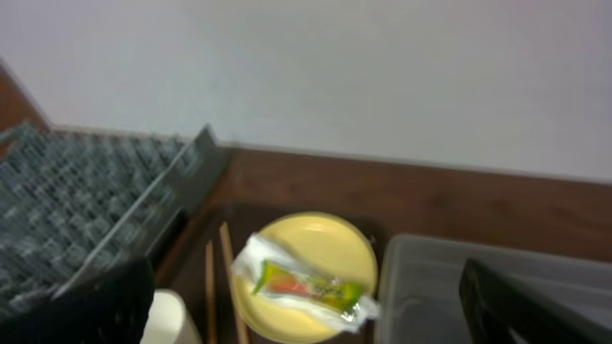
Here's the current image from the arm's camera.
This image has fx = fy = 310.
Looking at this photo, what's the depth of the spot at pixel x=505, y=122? 489 mm
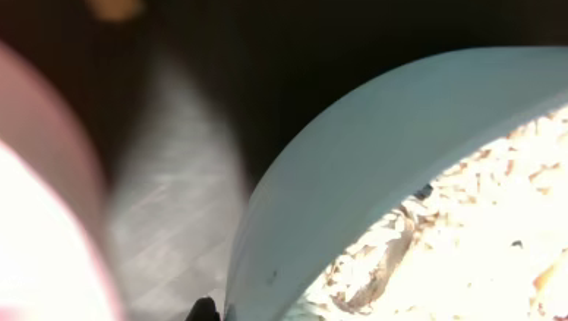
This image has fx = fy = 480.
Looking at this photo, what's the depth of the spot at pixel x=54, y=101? 103 mm
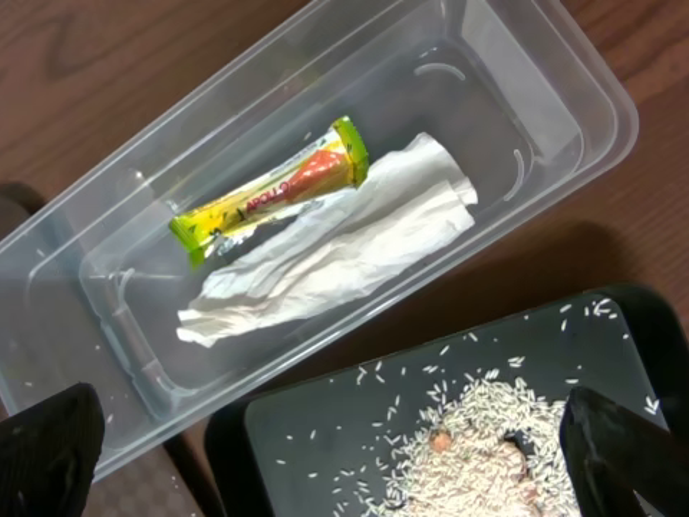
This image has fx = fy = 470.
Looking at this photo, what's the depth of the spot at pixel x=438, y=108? 297 mm
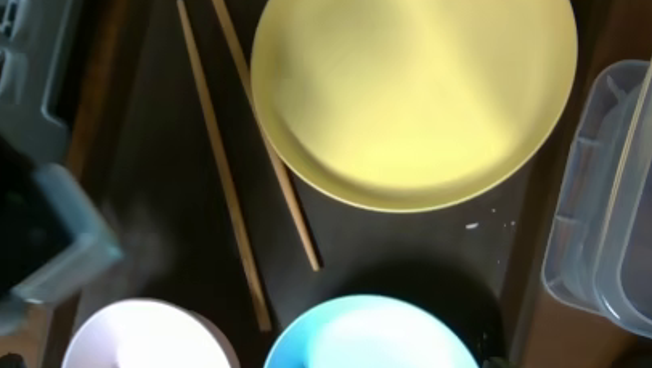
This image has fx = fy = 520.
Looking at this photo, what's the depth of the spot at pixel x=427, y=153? 332 mm
